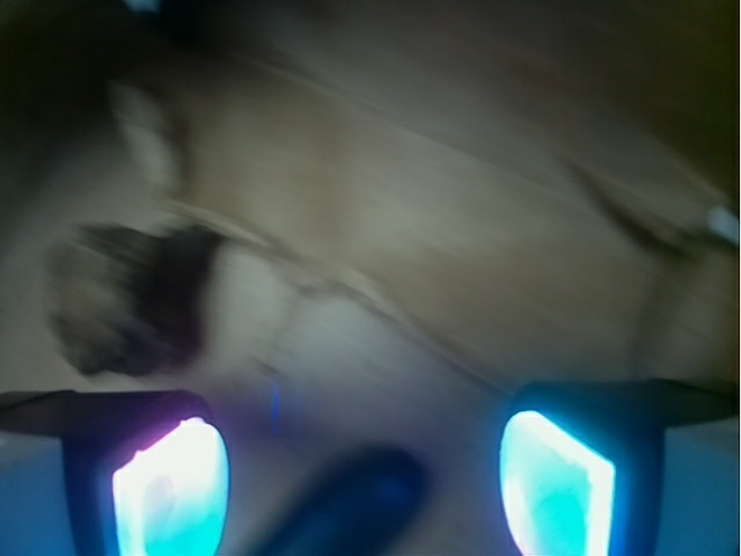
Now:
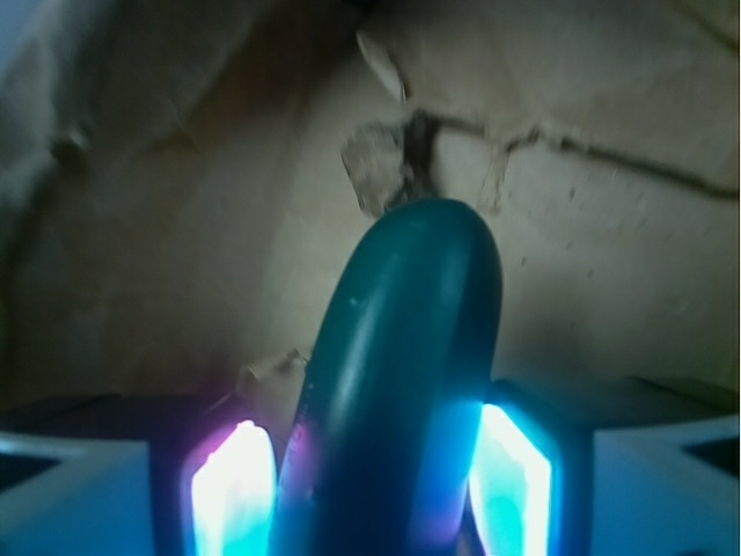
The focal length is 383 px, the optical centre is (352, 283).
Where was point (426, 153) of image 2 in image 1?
[210, 269]
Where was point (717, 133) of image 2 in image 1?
[568, 339]
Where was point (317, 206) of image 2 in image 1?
[38, 309]
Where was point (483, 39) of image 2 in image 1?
[315, 137]
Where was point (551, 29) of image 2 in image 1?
[401, 149]
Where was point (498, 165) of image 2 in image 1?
[298, 311]
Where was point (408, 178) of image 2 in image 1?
[138, 332]
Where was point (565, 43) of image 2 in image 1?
[414, 172]
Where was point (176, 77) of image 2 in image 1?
out of view
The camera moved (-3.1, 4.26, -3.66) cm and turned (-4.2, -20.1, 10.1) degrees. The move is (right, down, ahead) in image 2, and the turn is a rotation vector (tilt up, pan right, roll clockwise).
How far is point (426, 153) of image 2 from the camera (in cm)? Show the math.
In image 1: (210, 269)
Lens distortion: small
With the camera's turn undone = (210, 269) rotated by (4.2, 20.1, -10.1) degrees = (347, 255)
Parallax in y = 255 - 153 = 102 px
Pixels from centre = 255 - 283 = -28 px
Depth = (focal length * move down - pixels from centre * move ahead) / parallax = (383 * 4.26 - (-28) * (-3.66)) / 102 = (1631.58 - 102.48) / 102 = 1529.1 / 102 = 15.0 cm
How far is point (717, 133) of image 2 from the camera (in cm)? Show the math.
In image 1: (568, 339)
Lens distortion: too large to triangulate
Depth by eye ~ 10.6 cm
